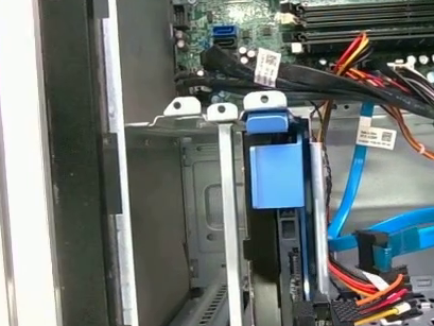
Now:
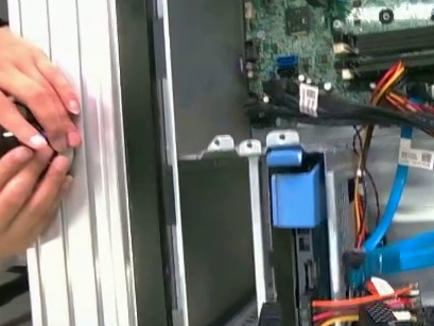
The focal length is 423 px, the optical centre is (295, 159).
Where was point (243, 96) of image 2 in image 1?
[171, 69]
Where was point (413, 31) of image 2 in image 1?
[364, 6]
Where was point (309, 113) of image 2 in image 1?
[265, 84]
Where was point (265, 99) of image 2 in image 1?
[200, 72]
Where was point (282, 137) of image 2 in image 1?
[265, 99]
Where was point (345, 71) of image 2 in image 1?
[295, 45]
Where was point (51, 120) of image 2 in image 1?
out of view
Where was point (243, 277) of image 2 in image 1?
[176, 282]
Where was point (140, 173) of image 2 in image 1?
[71, 144]
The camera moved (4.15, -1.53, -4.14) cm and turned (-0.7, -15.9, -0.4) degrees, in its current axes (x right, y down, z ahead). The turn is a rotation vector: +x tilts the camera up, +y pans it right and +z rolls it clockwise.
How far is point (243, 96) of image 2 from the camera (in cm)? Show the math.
In image 1: (171, 69)
Lens distortion: small
Without the rotation = (171, 69) rotated by (0.7, 15.9, 0.4) degrees = (292, 67)
Parallax in x = 292 − 243 = 49 px
Pixels from centre = 292 − 295 = -3 px
Depth = (focal length × move right − pixels from centre × move ahead) / parallax = (423 × 4.15 − (-3) × (-4.14)) / 49 = (1755.45 − 12.42) / 49 = 1743.03 / 49 = 35.6 cm
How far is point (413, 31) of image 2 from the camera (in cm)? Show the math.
In image 1: (364, 6)
Lens distortion: small
Without the rotation = (364, 6) rotated by (0.7, 15.9, 0.4) degrees = (496, -13)
Parallax in x = 496 − 413 = 83 px
Pixels from centre = 496 − 295 = 201 px
Depth = (focal length × move right − pixels from centre × move ahead) / parallax = (423 × 4.15 − 201 × (-4.14)) / 83 = (1755.45 − (-832.14)) / 83 = 2587.59 / 83 = 31.2 cm
